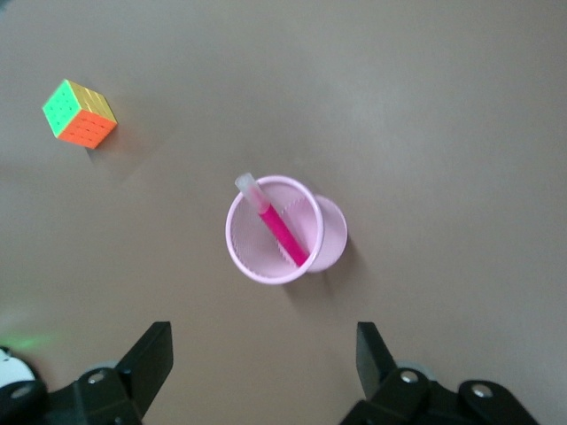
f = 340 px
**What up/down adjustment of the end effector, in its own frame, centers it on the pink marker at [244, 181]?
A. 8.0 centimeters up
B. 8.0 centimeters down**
A

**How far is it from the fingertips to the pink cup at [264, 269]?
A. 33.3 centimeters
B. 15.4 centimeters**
B

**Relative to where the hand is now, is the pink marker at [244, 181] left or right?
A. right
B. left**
B

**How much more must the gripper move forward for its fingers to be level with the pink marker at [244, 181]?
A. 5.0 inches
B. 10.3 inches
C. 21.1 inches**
A

